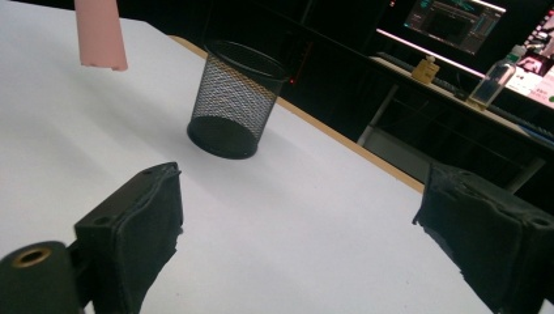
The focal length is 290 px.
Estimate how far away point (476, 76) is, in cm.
138.6
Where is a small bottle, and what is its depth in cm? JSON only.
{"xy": [495, 80], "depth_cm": 109.8}
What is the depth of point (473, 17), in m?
1.326
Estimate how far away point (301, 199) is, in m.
0.293
